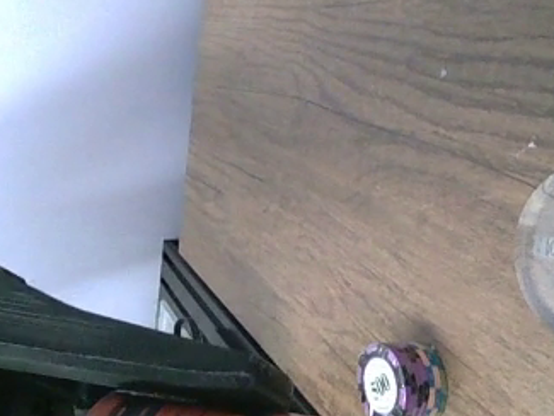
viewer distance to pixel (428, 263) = 0.317 meters
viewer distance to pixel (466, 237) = 0.293 meters
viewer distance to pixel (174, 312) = 0.701 meters
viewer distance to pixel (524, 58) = 0.267 meters
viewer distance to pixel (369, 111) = 0.372 meters
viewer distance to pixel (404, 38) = 0.342 meters
